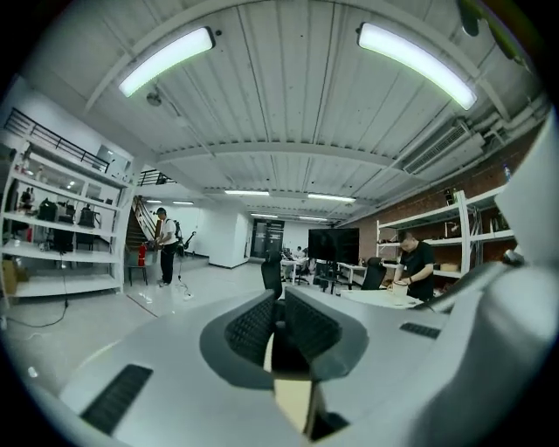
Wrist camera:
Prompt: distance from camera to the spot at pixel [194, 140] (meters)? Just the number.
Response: 1.954

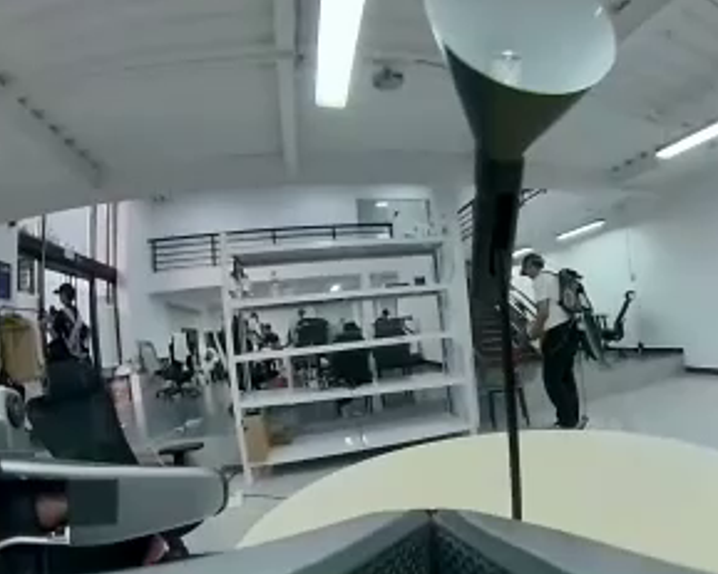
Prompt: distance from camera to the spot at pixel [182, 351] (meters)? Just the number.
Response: 6.306

